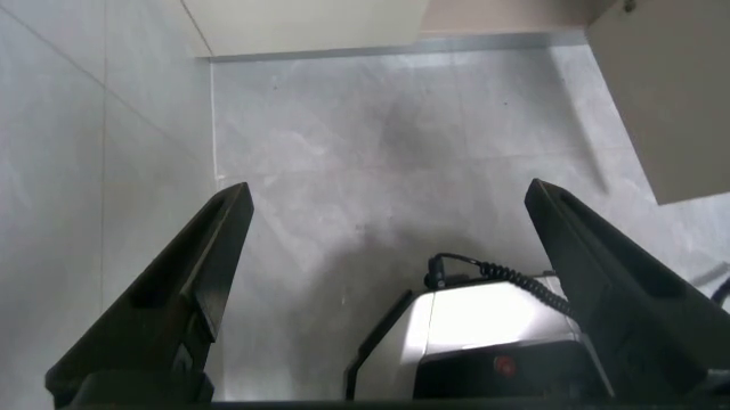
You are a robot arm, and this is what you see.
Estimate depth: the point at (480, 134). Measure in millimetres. 872 mm
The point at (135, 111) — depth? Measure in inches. 19.3 in
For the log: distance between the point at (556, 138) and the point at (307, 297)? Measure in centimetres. 69.3 cm
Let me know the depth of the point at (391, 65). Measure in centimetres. 88.2 cm
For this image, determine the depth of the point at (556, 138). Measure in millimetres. 885 mm
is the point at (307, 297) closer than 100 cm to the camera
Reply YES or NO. YES
